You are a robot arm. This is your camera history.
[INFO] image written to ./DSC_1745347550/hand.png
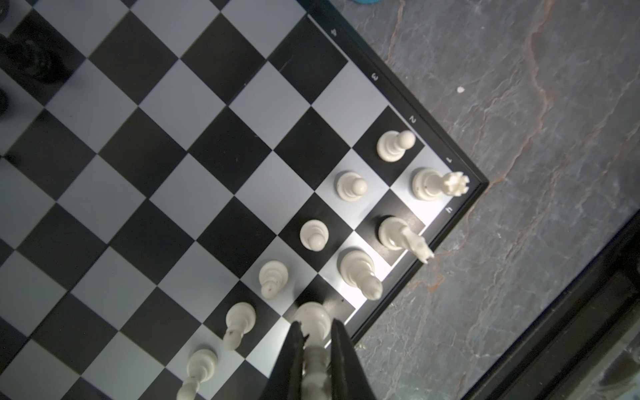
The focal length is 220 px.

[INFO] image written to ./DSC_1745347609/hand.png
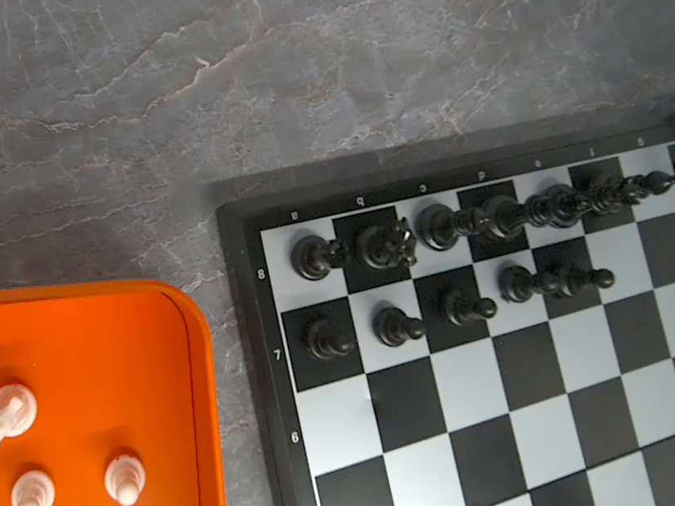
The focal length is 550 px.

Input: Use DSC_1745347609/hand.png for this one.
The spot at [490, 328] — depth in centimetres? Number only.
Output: 27.3
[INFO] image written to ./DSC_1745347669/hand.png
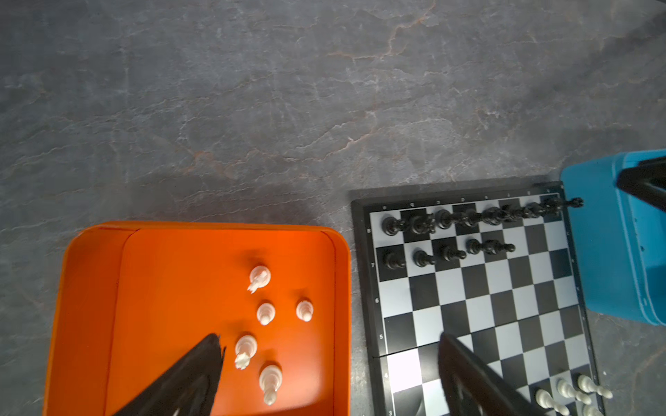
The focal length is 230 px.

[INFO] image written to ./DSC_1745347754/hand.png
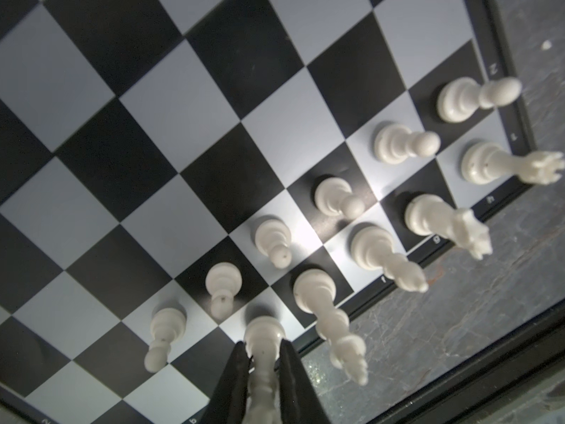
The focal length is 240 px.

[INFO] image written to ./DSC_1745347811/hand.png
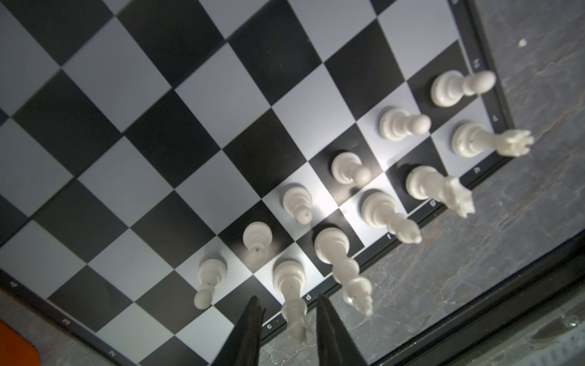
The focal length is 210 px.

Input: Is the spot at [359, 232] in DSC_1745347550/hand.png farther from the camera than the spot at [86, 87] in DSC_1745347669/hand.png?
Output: No
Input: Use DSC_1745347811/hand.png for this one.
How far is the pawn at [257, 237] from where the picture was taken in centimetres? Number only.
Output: 10.7
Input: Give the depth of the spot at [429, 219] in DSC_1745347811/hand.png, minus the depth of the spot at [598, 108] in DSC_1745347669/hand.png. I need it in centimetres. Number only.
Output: -21.6
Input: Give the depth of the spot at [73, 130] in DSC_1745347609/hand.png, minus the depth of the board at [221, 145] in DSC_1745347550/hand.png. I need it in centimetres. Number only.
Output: 9.3
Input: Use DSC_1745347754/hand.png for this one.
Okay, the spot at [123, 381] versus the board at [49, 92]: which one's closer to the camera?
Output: board at [49, 92]
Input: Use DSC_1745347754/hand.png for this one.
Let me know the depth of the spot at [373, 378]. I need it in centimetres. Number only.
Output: 16.6
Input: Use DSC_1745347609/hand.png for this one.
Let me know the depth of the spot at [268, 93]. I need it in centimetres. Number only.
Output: 25.4
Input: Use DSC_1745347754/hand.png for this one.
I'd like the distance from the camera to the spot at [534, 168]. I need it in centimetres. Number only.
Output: 9.3
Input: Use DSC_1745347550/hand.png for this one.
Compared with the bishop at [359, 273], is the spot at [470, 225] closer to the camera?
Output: No
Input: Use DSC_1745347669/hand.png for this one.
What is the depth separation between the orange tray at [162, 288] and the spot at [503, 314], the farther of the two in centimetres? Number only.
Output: 5.7
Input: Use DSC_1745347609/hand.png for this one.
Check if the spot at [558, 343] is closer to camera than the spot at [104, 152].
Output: No
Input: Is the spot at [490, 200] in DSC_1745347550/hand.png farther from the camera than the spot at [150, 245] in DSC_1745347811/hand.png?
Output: Yes
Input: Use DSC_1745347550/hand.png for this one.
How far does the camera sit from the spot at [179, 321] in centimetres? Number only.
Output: 12.6
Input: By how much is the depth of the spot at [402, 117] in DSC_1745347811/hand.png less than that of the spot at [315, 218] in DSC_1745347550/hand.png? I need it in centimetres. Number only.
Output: 2.7
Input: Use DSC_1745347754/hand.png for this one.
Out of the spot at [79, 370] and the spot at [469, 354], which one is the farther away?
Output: spot at [469, 354]
